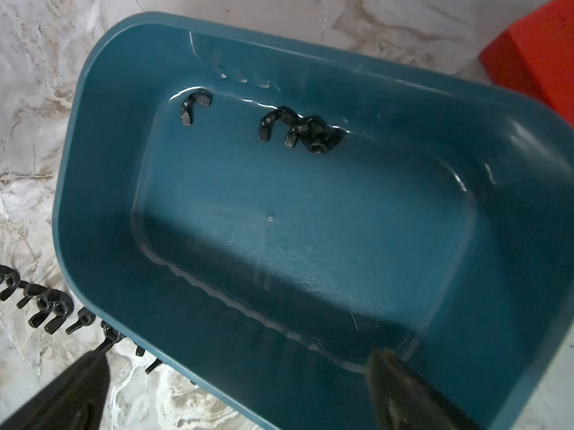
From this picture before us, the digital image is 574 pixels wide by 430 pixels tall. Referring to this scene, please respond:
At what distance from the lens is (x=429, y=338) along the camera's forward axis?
0.18 meters

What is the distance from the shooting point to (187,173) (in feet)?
0.65

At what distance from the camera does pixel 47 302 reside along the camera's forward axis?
0.23 metres

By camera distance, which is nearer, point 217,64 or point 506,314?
point 506,314

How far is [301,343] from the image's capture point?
0.19 m

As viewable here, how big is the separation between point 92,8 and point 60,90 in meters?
0.07

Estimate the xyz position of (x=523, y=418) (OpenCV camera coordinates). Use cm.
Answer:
(13.0, 10.6, 18.4)

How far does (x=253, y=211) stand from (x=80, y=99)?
12.6 cm

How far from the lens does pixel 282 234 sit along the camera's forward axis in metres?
0.19

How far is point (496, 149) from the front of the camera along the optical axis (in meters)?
0.14

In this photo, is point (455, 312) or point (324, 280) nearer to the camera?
point (455, 312)

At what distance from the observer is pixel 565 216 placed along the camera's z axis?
0.373ft

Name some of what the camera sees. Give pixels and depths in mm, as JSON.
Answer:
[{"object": "lone wing nut", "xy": [187, 116], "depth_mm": 193}, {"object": "storage box", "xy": [107, 176], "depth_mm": 180}]

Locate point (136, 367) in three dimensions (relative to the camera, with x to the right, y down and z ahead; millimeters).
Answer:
(-134, 127, 229)

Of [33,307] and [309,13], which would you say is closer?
[309,13]

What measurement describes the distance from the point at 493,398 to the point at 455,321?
0.04m

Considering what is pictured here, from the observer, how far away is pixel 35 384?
0.26 m

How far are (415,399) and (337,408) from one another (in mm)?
96
